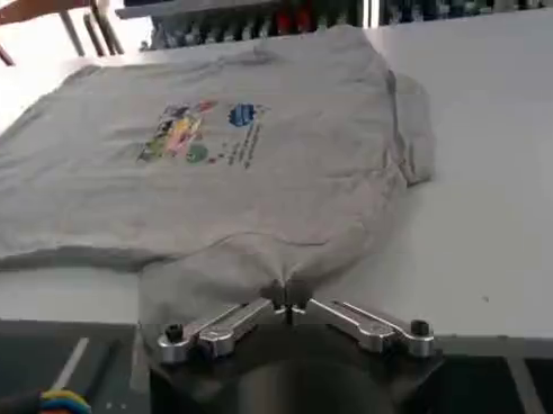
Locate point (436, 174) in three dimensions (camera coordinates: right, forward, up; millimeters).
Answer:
(147, 344, 29)

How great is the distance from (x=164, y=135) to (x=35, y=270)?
0.216m

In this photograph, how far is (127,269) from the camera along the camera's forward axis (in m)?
0.313

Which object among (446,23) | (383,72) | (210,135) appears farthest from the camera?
(446,23)

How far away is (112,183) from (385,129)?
0.304 m

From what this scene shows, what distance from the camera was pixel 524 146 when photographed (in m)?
0.358

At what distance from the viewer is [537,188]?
31.4 cm

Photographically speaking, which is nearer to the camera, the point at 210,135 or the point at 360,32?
the point at 210,135

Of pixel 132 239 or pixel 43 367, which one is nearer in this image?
pixel 43 367

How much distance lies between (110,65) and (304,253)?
2.087 feet

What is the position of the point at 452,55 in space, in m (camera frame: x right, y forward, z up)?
(0.249, 0.530, 0.215)

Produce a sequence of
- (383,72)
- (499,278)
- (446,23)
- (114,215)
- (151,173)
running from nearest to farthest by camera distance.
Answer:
1. (499,278)
2. (114,215)
3. (151,173)
4. (383,72)
5. (446,23)

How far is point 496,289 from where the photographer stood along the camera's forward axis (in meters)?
0.250

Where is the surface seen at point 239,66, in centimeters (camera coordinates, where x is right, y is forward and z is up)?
(-6.1, 60.9, 22.7)

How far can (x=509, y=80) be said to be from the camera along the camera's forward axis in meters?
0.456

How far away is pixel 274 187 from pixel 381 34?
16.61 inches

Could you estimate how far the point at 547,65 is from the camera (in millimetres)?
473

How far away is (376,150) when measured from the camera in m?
0.383

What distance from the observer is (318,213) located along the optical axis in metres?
0.325

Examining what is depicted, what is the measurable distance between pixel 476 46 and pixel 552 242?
1.259 feet

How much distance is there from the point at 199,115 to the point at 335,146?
0.656 ft

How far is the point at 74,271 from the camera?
32.0cm

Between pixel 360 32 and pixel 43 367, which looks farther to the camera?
pixel 360 32
